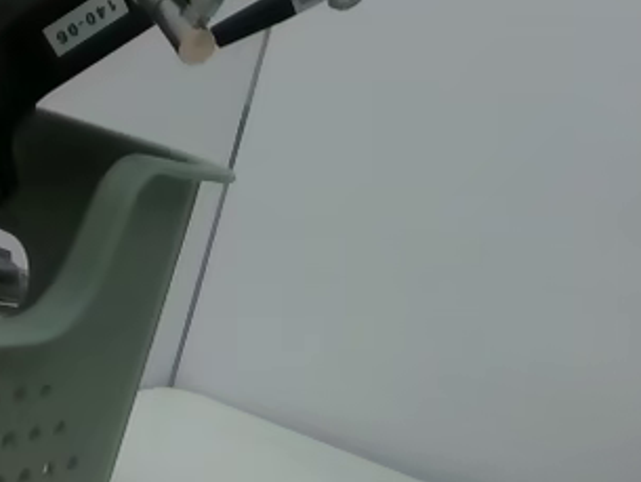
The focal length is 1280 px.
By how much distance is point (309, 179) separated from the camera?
86.0cm

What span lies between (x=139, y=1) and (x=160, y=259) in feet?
0.230

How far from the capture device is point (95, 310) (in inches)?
10.97

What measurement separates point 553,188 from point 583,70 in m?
0.074

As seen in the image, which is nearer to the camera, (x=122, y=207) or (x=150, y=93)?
(x=122, y=207)

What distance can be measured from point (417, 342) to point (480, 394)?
0.175ft

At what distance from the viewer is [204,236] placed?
877 mm

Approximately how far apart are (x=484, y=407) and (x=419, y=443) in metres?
0.050

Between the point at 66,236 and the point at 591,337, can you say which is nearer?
the point at 66,236

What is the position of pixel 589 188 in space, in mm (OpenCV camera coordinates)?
(167, -32, 807)

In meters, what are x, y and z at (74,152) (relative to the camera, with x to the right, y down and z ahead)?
(-0.069, -0.025, 0.359)

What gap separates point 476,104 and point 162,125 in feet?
0.658

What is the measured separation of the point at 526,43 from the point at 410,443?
26.8 cm

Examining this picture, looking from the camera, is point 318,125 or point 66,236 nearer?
point 66,236

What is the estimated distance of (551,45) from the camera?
0.810 metres

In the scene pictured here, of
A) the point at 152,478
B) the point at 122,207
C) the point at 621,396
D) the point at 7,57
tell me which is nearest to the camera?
the point at 122,207

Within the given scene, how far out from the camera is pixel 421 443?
84.3 centimetres

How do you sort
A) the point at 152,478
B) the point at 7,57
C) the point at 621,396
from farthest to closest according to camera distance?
the point at 621,396 > the point at 152,478 > the point at 7,57

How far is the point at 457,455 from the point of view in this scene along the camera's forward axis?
2.742ft

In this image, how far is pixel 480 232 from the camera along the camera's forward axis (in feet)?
2.715

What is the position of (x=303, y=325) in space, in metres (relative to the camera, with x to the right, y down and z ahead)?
(-0.011, 0.057, 0.865)

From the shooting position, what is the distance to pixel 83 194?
356mm

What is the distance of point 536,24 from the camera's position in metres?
0.813
